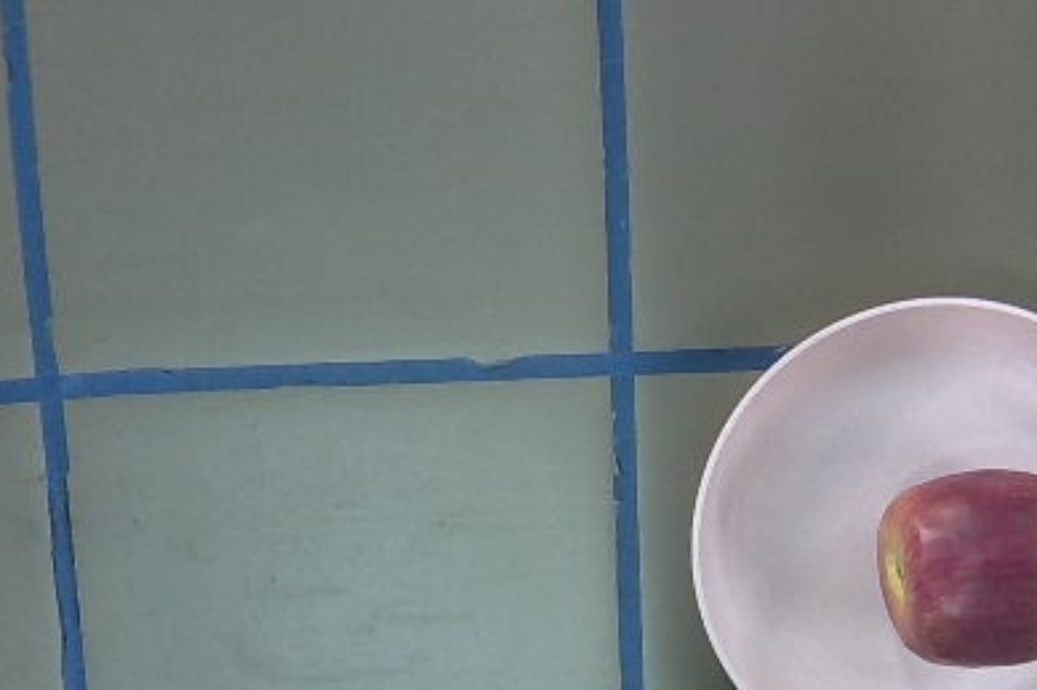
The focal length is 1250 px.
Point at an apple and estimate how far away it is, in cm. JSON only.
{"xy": [979, 550], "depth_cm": 44.2}
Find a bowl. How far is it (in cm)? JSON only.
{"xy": [902, 395], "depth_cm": 50.6}
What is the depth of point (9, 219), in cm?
50.5
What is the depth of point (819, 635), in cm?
51.9
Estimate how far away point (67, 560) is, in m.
0.52
